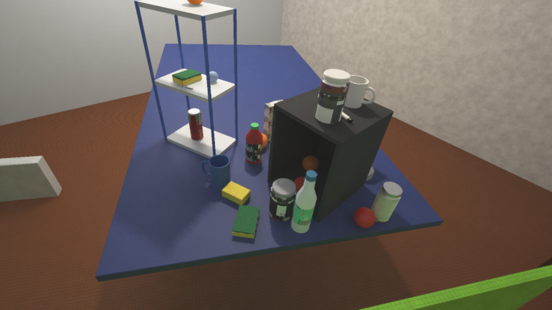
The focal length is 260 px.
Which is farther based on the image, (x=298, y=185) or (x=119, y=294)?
(x=119, y=294)

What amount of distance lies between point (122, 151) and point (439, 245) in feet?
8.59

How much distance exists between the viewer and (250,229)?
0.81 m

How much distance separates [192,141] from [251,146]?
0.29 m

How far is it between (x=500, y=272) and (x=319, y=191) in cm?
160.9

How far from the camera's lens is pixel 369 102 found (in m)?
0.81

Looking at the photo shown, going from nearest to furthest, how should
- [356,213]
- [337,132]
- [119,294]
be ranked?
1. [337,132]
2. [356,213]
3. [119,294]

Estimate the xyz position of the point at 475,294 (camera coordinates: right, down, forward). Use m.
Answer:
(0.400, 0.279, 0.528)

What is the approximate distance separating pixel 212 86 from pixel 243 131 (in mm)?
322

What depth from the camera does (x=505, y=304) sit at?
65.8 cm

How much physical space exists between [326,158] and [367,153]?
28.0cm

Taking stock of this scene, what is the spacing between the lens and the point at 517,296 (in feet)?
2.07

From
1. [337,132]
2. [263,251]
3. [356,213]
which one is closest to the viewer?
[337,132]

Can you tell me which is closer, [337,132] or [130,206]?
[337,132]

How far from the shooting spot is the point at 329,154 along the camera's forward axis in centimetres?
111.0

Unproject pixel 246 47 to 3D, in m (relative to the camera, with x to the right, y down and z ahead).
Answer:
(-0.252, -0.925, 2.272)

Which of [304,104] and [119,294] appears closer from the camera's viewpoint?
[304,104]

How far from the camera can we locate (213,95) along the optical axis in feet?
3.07

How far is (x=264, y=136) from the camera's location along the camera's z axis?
1.14 meters

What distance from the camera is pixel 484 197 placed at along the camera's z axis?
7.376 ft

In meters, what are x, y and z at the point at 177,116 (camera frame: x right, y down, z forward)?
(-0.493, -0.193, 1.323)

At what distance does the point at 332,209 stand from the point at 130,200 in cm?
68.5

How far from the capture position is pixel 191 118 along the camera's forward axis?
108.0cm
